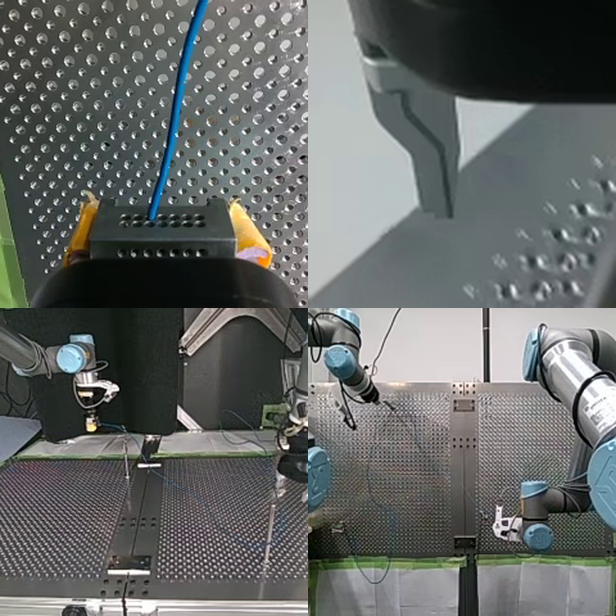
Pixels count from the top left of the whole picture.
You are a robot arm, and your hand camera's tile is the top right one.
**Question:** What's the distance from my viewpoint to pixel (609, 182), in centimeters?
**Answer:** 39.0 centimeters

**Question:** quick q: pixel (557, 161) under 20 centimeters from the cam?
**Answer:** no

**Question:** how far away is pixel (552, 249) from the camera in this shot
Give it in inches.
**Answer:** 14.3 inches

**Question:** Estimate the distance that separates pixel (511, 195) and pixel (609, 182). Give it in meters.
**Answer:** 0.051 meters

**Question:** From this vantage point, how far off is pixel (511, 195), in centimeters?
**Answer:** 38.1 centimeters

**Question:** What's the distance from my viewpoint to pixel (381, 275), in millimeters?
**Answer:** 351 millimeters

